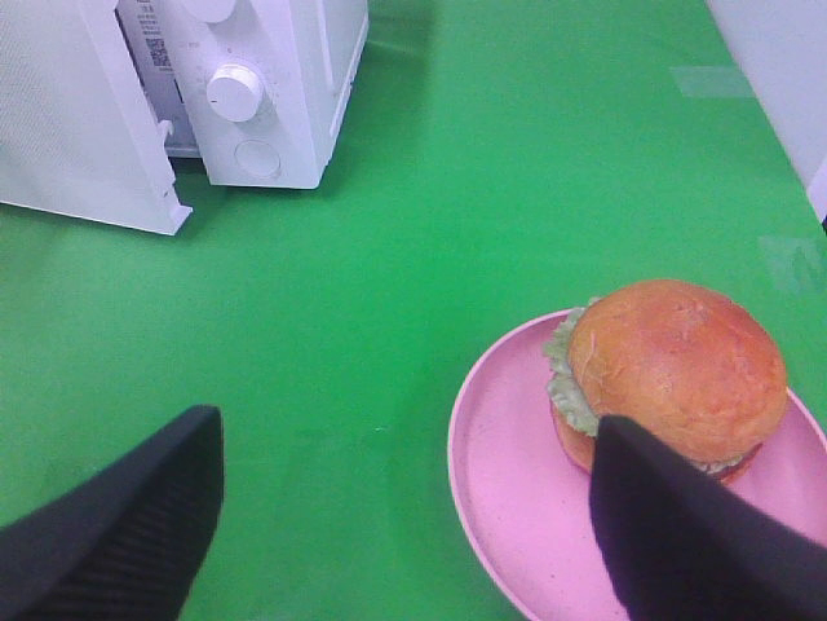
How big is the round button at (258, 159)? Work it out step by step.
Physical span ≈ 3.4 cm
Edge pixels: (235, 159), (279, 159)
Span in the image = 279 - 235 = 44 px
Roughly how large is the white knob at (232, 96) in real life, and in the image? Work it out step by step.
Physical span ≈ 3.9 cm
Edge pixels: (222, 117), (248, 66)
Span in the image = sqrt((248 - 222)^2 + (117 - 66)^2) = 57 px
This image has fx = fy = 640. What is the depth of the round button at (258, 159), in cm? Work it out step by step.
Depth = focal length * physical span / span in the image = 640 * 3.4 / 44 = 49.5 cm
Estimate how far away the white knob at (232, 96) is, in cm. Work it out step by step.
Depth = focal length * physical span / span in the image = 640 * 3.9 / 57 = 43.8 cm
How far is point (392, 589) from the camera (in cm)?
33.4
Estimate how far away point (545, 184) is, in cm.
54.2
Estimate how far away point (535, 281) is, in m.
0.47
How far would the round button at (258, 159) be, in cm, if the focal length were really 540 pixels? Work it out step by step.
Depth = focal length * physical span / span in the image = 540 * 3.4 / 44 = 41.7 cm
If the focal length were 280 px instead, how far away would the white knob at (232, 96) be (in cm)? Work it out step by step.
Depth = focal length * physical span / span in the image = 280 * 3.9 / 57 = 19.2 cm
